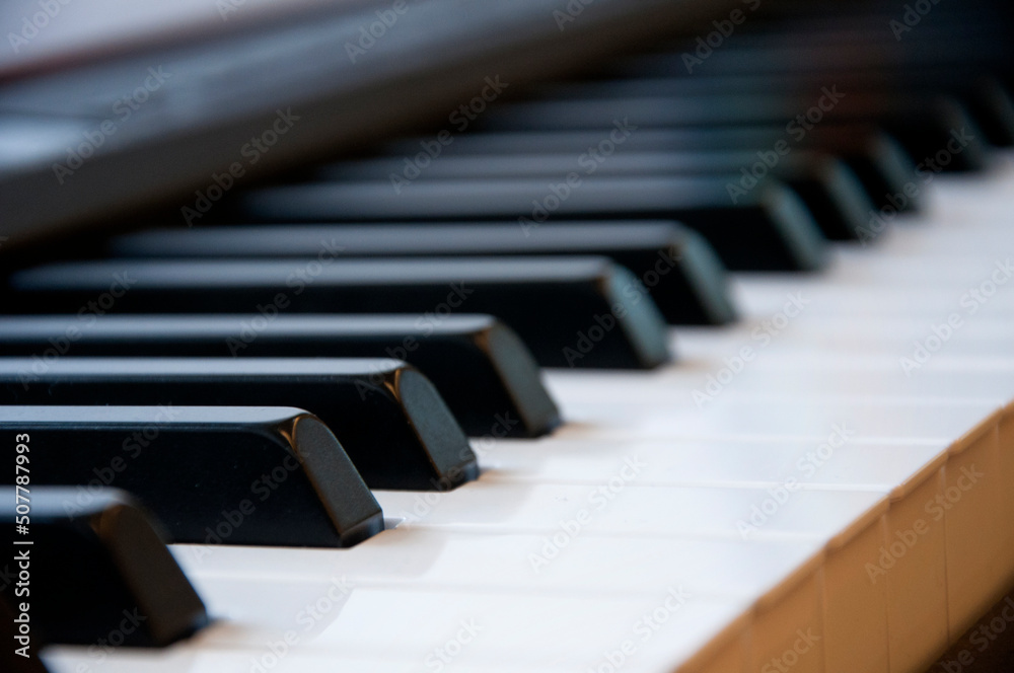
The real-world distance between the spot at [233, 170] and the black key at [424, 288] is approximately 71 millimetres.
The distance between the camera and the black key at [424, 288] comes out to 283 millimetres.
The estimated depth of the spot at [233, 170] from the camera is 343 millimetres.
